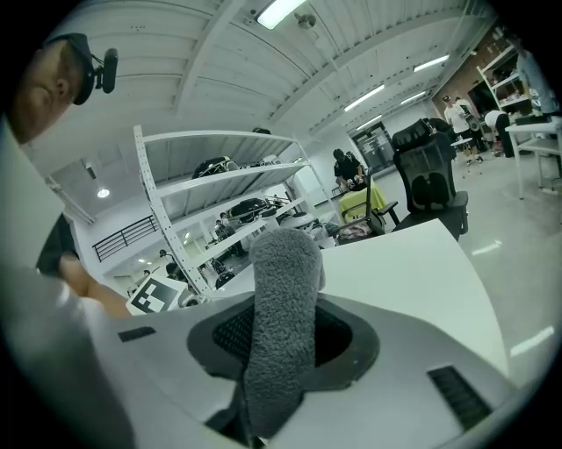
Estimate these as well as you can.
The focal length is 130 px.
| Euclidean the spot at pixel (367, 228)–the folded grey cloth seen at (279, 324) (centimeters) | 122.4 |
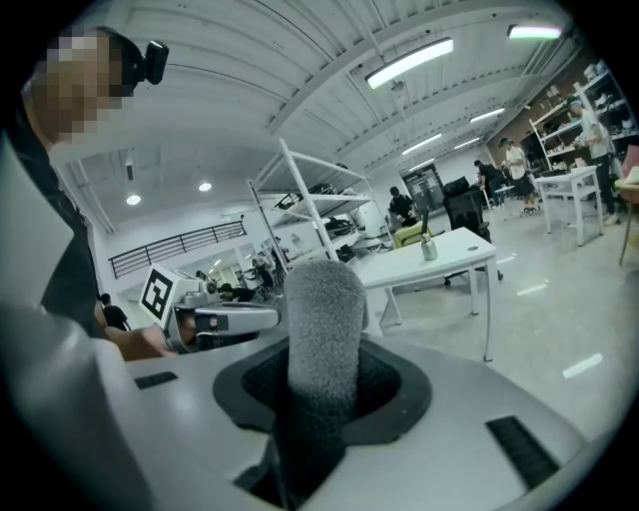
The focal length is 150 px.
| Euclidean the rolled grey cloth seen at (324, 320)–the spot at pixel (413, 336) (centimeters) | 151.7 |
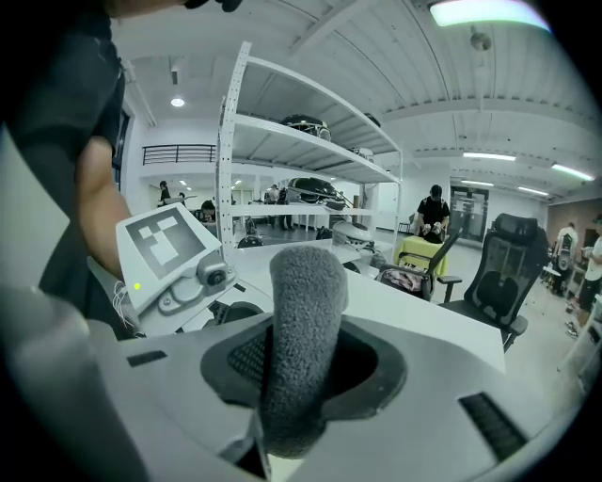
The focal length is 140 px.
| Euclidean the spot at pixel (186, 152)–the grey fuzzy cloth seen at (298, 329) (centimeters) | 730.2 |
